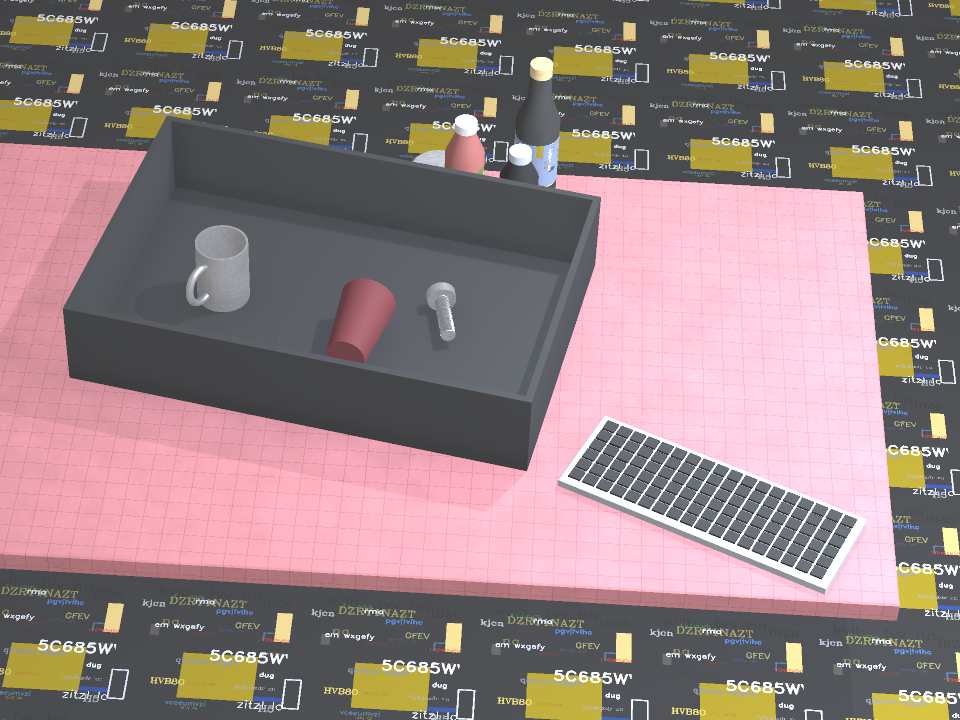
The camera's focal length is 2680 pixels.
[request] Does the gap between the lens and the bolt near [442, 305] exceed 220 centimetres?
[reply] yes
[request] quick check: the keyboard near [713, 504] or the surface at [921, 323] closer to cam?
[reply] the keyboard near [713, 504]
[request] Compute the norm of the vector from the cup near [360, 319] to the mug near [220, 269]. (in cm)
[reply] 20 centimetres
[request] So how far away from us is the mug near [220, 269] in this picture? (in cm)
[reply] 346 centimetres
[request] Can you measure the keyboard near [713, 504] to the surface at [597, 27]? (in cm)
[reply] 217 centimetres
